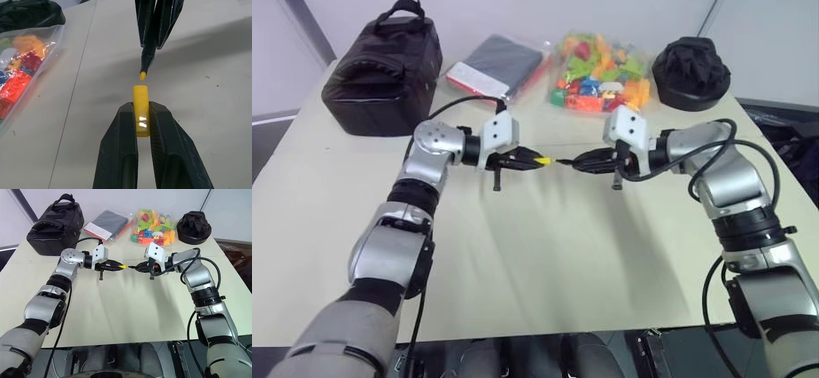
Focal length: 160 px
The cap at pixel x=140, y=107 lies at roughly 94 millimeters from the camera.
The distance from point x=31, y=47 to the cap at pixel x=140, y=107 is 372 millimeters.
Checking point x=88, y=50 against point x=169, y=129, the one with less depth is point x=169, y=129.
When point x=31, y=47 and point x=138, y=12 are compared by distance to the camera, the closer is point x=138, y=12.
Comparing how far point x=45, y=102 and point x=125, y=131 are from the camera, the farther is point x=45, y=102.
Between point x=45, y=102 and point x=125, y=131, the distance is 269 millimeters.
